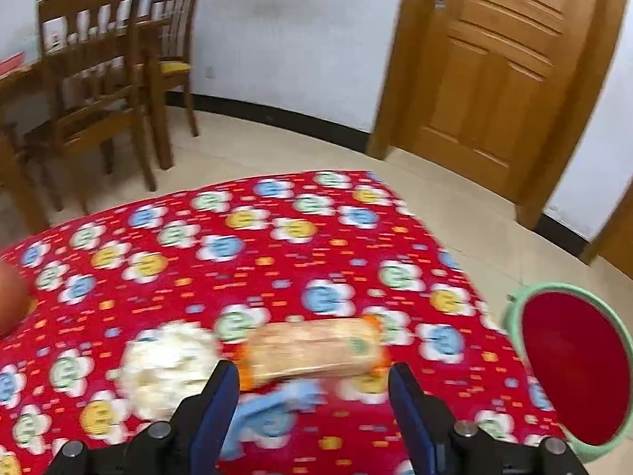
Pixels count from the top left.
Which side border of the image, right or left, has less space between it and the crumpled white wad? left
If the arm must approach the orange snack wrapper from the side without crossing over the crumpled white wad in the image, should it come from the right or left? right
